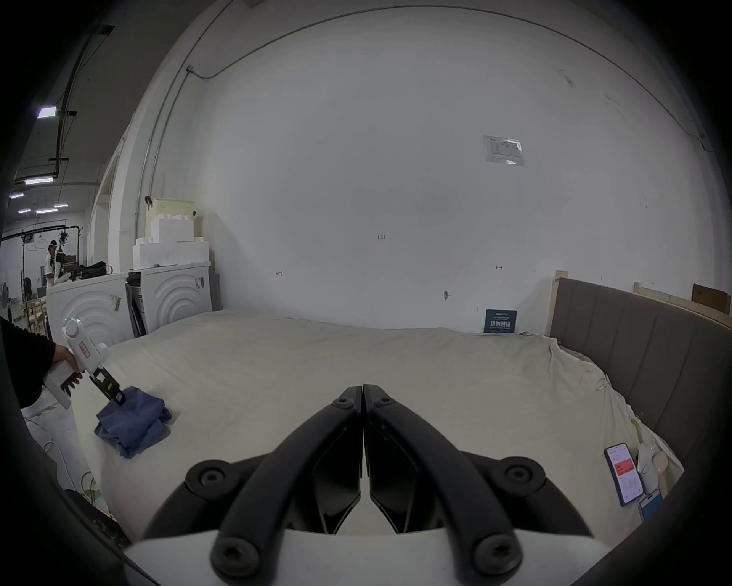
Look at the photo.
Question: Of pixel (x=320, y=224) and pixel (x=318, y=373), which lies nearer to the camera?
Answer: pixel (x=318, y=373)

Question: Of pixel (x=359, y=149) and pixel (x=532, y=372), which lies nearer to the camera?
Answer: pixel (x=532, y=372)

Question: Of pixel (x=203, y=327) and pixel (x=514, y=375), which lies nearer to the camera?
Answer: pixel (x=514, y=375)

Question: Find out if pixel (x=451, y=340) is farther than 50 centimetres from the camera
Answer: yes

